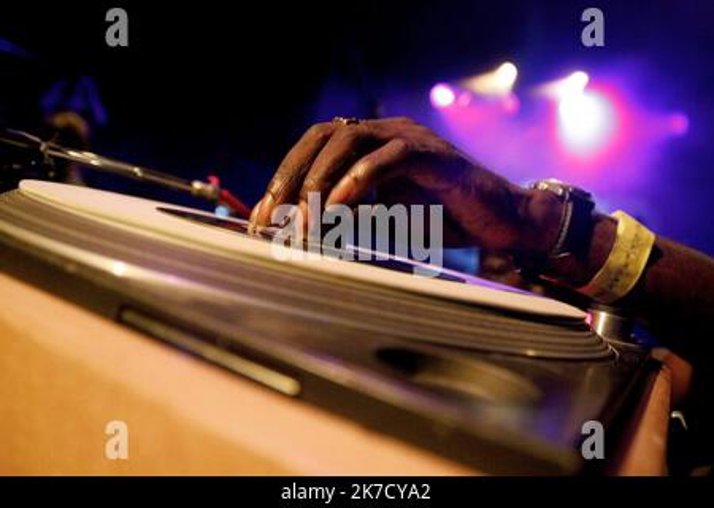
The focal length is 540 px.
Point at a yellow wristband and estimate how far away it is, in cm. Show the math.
Pixel: (622, 261)
Edge pixels: (600, 302), (641, 224)
Size in the image = √((641 − 600)² + (302 − 224)²) = 88 px
Physical size ≈ 6.0 cm
Distance from the camera = focal length × physical size / size in the image = 540 × 6.0 / 88 = 36.8 cm
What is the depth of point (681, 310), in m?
0.390
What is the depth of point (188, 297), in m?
0.166
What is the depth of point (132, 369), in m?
0.161
